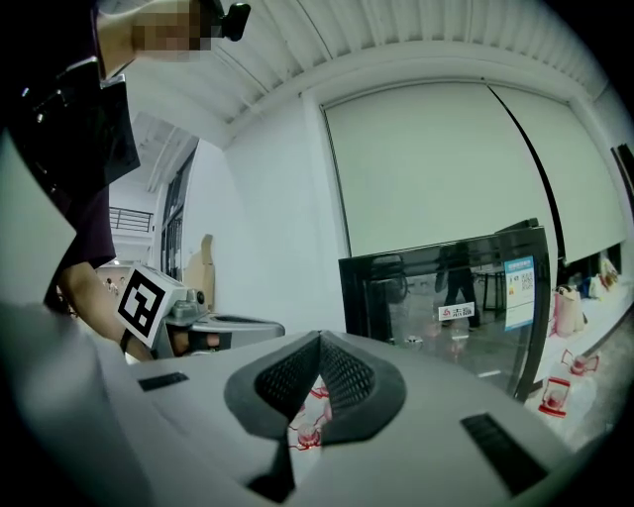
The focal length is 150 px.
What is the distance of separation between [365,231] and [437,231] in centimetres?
45.2

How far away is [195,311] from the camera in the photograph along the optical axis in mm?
154

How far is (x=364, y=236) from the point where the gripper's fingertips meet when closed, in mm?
887

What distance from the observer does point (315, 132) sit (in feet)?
2.95

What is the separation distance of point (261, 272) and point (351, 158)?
3.595 feet

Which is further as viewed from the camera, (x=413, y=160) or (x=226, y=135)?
(x=226, y=135)

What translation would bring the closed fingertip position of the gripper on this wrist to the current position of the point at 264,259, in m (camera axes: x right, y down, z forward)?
(-0.415, -0.021, 1.006)

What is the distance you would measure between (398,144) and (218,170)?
197.1 centimetres

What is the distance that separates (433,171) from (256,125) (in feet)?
5.87

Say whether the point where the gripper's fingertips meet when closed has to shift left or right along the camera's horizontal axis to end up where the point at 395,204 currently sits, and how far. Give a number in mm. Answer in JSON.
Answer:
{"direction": "right", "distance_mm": 485}

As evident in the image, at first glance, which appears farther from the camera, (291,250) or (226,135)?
(226,135)

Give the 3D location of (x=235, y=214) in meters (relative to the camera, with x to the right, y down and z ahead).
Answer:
(-0.806, -0.396, 1.291)

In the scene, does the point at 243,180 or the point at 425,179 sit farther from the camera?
the point at 243,180

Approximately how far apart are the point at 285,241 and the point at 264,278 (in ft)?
1.11

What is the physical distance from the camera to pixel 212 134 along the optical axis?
49.25 inches

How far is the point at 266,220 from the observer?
1113 mm

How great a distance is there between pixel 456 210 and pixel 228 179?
204.8cm

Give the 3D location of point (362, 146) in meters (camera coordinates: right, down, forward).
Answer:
(0.312, -0.810, 0.936)

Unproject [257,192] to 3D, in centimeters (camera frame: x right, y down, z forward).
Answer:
(-54.0, -54.6, 117.8)

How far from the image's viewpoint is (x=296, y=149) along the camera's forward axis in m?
1.02

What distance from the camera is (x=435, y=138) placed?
28.90 inches

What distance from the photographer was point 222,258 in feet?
4.43

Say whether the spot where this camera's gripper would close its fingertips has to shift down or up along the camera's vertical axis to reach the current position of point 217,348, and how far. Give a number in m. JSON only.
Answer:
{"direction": "down", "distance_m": 0.052}

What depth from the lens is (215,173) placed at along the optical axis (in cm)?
154.6

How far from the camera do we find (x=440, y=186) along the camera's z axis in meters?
0.75
